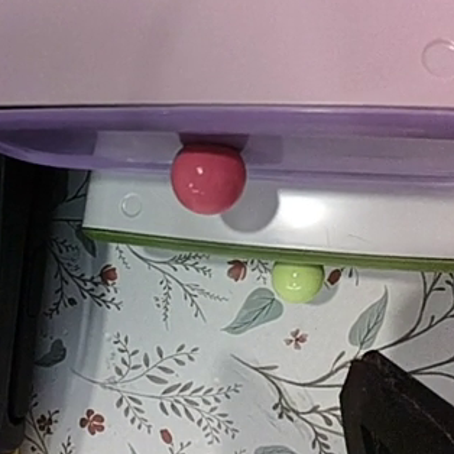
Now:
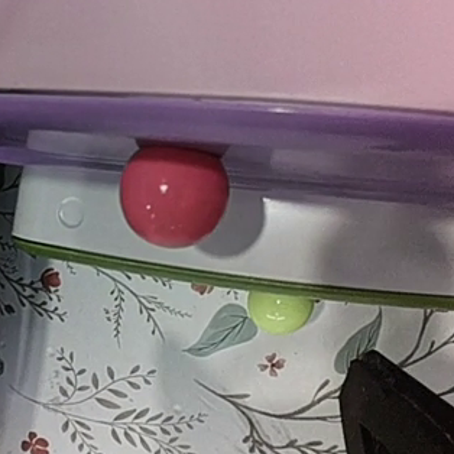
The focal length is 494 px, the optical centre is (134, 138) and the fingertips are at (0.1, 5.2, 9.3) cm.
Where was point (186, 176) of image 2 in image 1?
[215, 162]
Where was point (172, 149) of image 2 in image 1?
[206, 145]
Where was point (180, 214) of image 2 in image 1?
[212, 189]
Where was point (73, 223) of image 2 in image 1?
[132, 213]
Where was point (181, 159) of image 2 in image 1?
[212, 151]
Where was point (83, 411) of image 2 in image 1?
[135, 387]
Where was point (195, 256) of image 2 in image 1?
[227, 233]
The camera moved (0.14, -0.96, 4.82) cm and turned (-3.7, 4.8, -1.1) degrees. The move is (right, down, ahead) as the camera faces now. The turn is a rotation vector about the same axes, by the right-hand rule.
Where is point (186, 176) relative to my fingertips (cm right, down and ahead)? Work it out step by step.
In image 1: (215, 162)
Lens distortion: small
Corrected for the turn = (215, 162) rotated by (3.7, -4.8, 1.1) degrees = (173, 131)
Parallax in y = 131 − 176 = -45 px
Pixels from centre = 131 − 138 = -7 px
Depth = (focal length × move down − pixels from centre × move ahead) / parallax = (494 × (-0.96) − (-7) × 4.82) / (-45) = (-474.24 − (-33.74)) / (-45) = -440.5 / (-45) = 9.8 cm
Right of the camera = (x − centre x) × depth / focal length = (186 − 134) × 9.8 / 494 = 1.0 cm
Down from the camera = (y − centre y) × depth / focal length = (176 − 138) × 9.8 / 494 = 0.8 cm
Offset = (right, down, depth) − fingertips = (1.0, 0.8, 9.8) − (0.1, 5.2, 9.3) = (0.9, -4.4, 0.5) cm
Between the fingers? no
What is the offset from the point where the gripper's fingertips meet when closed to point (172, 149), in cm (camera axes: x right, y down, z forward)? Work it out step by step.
In image 1: (206, 145)
Lens distortion: small
Corrected for the turn = (206, 145) rotated by (3.7, -4.8, 1.1) degrees = (164, 114)
Parallax in y = 114 − 149 = -35 px
Pixels from centre = 114 − 138 = -24 px
Depth = (focal length × move down − pixels from centre × move ahead) / parallax = (494 × (-0.96) − (-24) × 4.82) / (-35) = (-474.24 − (-115.68)) / (-35) = -358.56 / (-35) = 10.2 cm
Right of the camera = (x − centre x) × depth / focal length = (172 − 134) × 10.2 / 494 = 0.8 cm
Down from the camera = (y − centre y) × depth / focal length = (149 − 138) × 10.2 / 494 = 0.2 cm
Offset = (right, down, depth) − fingertips = (0.8, 0.2, 10.2) − (0.1, 5.2, 9.3) = (0.7, -5.0, 0.9) cm
Between the fingers? no
